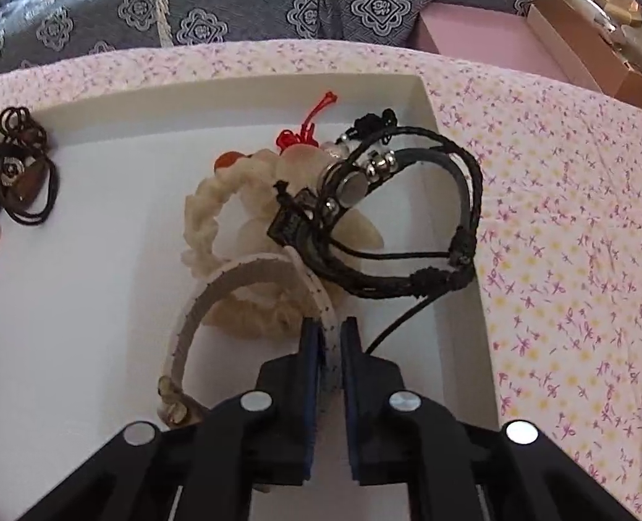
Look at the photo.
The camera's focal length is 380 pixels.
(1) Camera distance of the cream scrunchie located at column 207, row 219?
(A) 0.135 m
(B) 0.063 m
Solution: (A)
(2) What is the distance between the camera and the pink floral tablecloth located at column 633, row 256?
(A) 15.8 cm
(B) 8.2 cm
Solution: (A)
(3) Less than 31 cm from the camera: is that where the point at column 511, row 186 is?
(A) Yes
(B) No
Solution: (A)
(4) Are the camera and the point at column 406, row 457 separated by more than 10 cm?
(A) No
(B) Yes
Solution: (A)
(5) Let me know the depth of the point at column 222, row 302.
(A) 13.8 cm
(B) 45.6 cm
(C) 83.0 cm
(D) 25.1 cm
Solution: (A)
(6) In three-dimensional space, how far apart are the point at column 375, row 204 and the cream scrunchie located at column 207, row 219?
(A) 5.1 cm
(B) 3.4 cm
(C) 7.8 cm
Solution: (C)
